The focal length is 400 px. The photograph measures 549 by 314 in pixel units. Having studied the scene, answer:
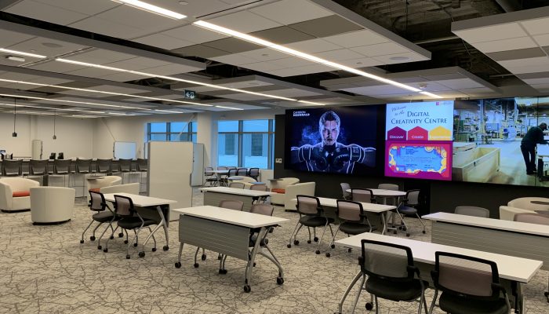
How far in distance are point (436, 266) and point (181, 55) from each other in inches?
262

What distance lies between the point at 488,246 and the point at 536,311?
0.88 metres

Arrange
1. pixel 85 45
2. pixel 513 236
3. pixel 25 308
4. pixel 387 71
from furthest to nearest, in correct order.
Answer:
pixel 387 71
pixel 85 45
pixel 513 236
pixel 25 308

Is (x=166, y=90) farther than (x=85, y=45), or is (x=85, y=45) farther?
(x=166, y=90)

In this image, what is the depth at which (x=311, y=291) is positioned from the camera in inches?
193

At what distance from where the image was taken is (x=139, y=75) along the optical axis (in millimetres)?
8570

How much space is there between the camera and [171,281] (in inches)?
201

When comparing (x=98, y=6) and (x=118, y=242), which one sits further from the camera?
(x=118, y=242)

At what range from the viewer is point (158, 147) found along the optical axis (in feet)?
30.3

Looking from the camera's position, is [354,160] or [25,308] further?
[354,160]

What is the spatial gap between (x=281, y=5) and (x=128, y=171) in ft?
37.3

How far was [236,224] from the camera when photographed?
16.1 feet

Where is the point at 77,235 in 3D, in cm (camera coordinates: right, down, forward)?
(-365, 146, 749)

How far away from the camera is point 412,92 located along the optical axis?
9766 millimetres

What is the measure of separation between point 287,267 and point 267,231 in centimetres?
106

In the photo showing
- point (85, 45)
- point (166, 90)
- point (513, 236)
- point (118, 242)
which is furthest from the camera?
point (166, 90)

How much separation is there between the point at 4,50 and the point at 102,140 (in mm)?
18660

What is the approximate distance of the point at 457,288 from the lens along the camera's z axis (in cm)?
325

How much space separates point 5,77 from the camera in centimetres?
902

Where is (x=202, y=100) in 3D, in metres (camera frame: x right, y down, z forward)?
(-2.43, -1.90, 13.72)

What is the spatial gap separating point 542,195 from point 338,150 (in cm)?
511

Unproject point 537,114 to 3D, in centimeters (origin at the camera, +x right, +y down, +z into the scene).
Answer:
(582, -95, 895)

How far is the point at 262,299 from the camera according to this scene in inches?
180
